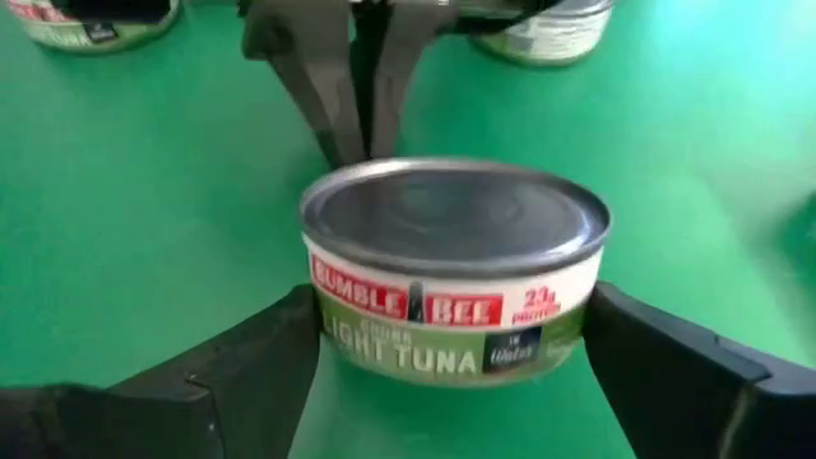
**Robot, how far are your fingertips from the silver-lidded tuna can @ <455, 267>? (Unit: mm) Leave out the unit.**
29

